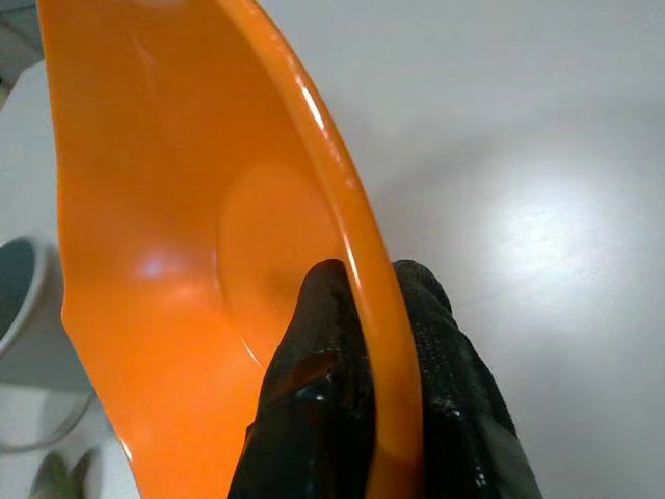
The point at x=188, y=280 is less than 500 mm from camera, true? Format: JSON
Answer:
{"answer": true}
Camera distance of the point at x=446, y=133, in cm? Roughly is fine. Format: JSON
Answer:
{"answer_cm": 25}
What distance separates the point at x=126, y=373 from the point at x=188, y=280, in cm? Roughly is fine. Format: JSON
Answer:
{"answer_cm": 5}
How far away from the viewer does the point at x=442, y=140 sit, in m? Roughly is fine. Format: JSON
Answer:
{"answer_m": 0.25}
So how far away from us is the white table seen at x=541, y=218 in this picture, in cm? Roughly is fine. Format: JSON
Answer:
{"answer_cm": 20}
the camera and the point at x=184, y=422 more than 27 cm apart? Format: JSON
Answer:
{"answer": false}
